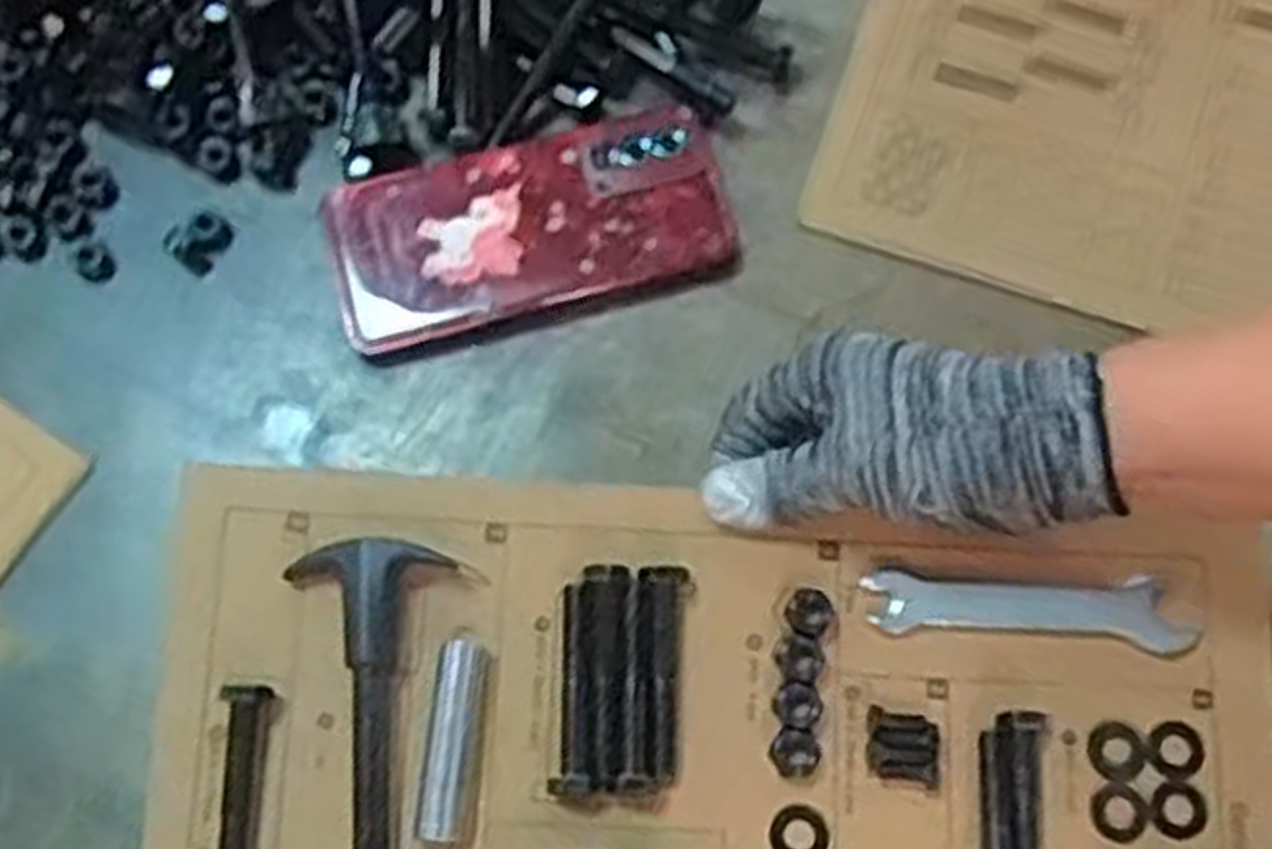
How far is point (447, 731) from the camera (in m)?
0.478
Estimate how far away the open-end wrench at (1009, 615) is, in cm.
51.0
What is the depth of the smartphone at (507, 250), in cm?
61.6
